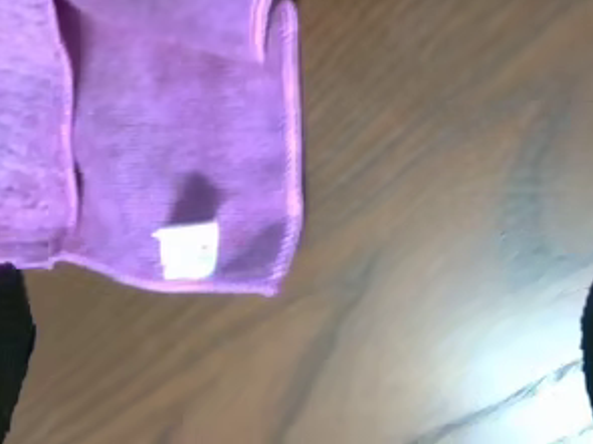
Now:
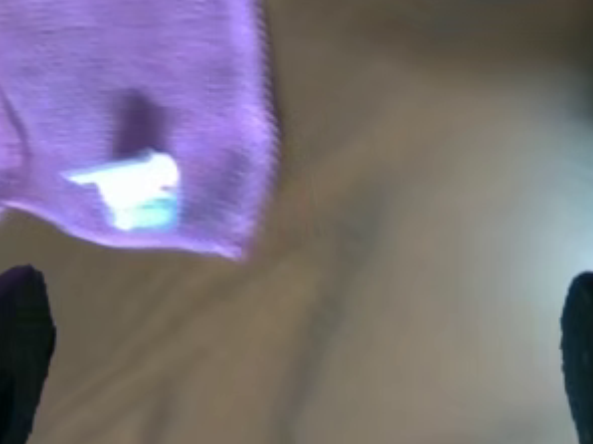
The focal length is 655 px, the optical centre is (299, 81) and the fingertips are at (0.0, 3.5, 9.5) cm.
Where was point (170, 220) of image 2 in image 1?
[210, 272]
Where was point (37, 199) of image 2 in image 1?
[88, 254]
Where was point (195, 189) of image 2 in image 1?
[233, 249]
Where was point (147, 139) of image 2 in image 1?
[199, 211]
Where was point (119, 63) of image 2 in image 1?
[186, 153]
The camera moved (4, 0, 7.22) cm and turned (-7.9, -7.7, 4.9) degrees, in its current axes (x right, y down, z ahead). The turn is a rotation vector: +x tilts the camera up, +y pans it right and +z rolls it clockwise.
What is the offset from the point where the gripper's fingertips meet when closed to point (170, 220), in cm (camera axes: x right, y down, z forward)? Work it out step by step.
In image 1: (210, 272)
Lens distortion: small
With the camera's turn undone = (210, 272) rotated by (7.9, 7.7, -4.9) degrees = (312, 179)
Shift in x = 312 − 170 = 142 px
Pixels from centre = 312 − 299 = 13 px
Depth = (focal length × move right − pixels from centre × move ahead) / shift = (655 × 4 − 13 × 7.22) / 142 = (2620 − 93.86) / 142 = 2526.14 / 142 = 17.8 cm
Right of the camera = (x − centre x) × depth / focal length = (170 − 299) × 17.8 / 655 = -3.5 cm
Down from the camera = (y − centre y) × depth / focal length = (220 − 81) × 17.8 / 655 = 3.8 cm
Offset = (right, down, depth) − fingertips = (-3.5, 3.8, 17.8) − (0.0, 3.5, 9.5) = (-3.5, 0.3, 8.3) cm
Between the fingers? no
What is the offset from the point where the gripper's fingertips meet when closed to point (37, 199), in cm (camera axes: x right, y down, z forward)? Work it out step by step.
In image 1: (88, 254)
Lens distortion: small
With the camera's turn undone = (88, 254) rotated by (7.9, 7.7, -4.9) degrees = (197, 169)
Shift in x = 197 − 37 = 160 px
Pixels from centre = 197 − 299 = -102 px
Depth = (focal length × move right − pixels from centre × move ahead) / shift = (655 × 4 − (-102) × 7.22) / 160 = (2620 − (-736.44)) / 160 = 3356.44 / 160 = 21.0 cm
Right of the camera = (x − centre x) × depth / focal length = (37 − 299) × 21.0 / 655 = -8.4 cm
Down from the camera = (y − centre y) × depth / focal length = (199 − 81) × 21.0 / 655 = 3.8 cm
Offset = (right, down, depth) − fingertips = (-8.4, 3.8, 21.0) − (0.0, 3.5, 9.5) = (-8.4, 0.3, 11.5) cm
Between the fingers? no
